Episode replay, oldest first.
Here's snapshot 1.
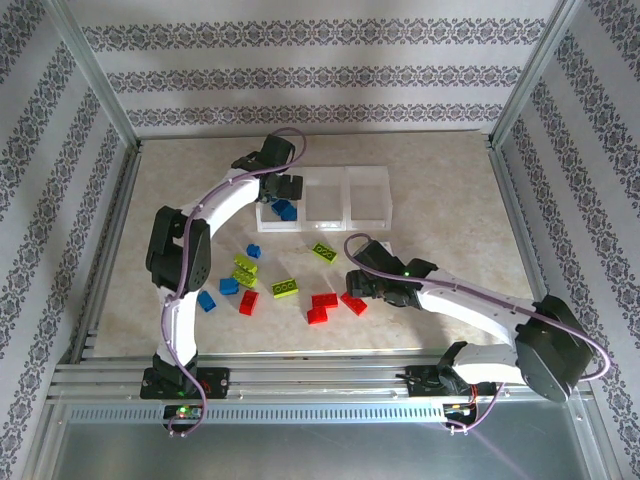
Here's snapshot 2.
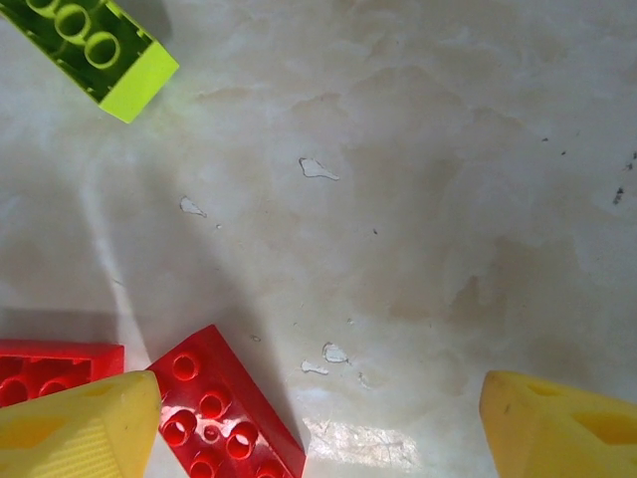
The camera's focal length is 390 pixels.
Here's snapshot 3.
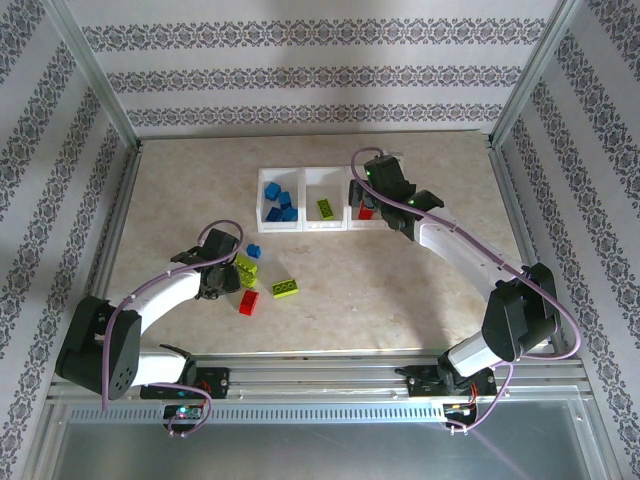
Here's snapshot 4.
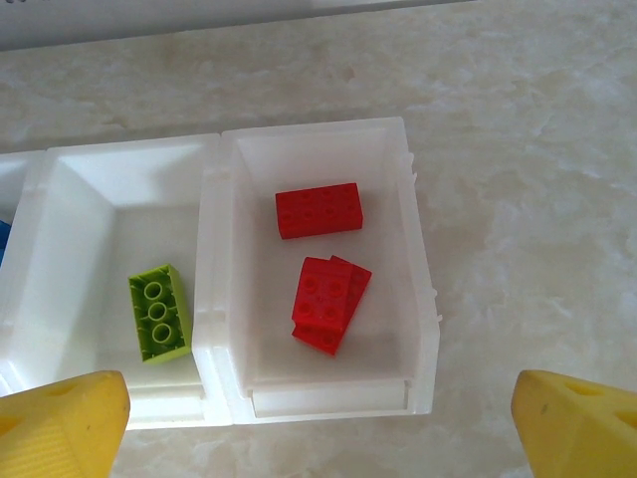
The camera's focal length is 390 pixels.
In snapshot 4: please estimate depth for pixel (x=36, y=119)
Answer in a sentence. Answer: Pixel (x=36, y=119) lies at roughly 38.0cm from the camera.
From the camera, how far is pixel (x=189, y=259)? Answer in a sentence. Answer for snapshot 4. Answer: Pixel (x=189, y=259) sits 30.8cm from the camera.
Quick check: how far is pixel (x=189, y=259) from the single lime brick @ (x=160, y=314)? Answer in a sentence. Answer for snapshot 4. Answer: The distance of pixel (x=189, y=259) from the single lime brick @ (x=160, y=314) is about 4.9cm.
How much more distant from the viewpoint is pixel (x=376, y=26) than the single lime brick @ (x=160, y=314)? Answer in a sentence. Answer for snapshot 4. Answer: The depth gap between the single lime brick @ (x=160, y=314) and the farther pixel (x=376, y=26) is 11.5cm.
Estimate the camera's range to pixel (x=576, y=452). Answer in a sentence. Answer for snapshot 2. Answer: Judging by eye, pixel (x=576, y=452) is 6.2cm from the camera.
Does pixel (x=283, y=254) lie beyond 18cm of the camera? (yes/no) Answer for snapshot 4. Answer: Yes
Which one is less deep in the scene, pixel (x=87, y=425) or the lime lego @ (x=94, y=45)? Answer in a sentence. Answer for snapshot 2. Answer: From the camera's viewpoint, the closer of pixel (x=87, y=425) and the lime lego @ (x=94, y=45) is pixel (x=87, y=425).
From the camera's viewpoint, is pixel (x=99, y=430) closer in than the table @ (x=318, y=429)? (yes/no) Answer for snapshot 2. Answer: Yes
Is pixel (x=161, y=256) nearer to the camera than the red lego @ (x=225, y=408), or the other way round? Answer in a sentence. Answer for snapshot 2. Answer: Between the red lego @ (x=225, y=408) and pixel (x=161, y=256), the lens is nearest to the red lego @ (x=225, y=408).
